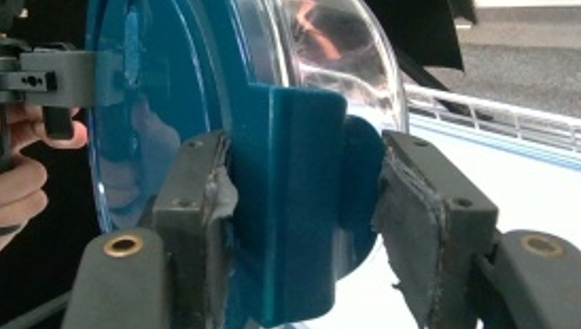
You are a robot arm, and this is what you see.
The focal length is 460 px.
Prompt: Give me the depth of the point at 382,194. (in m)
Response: 0.097 m

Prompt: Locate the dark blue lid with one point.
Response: 166,24

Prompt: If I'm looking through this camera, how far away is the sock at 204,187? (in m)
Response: no sock visible

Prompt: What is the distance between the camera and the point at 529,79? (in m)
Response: 1.640 m

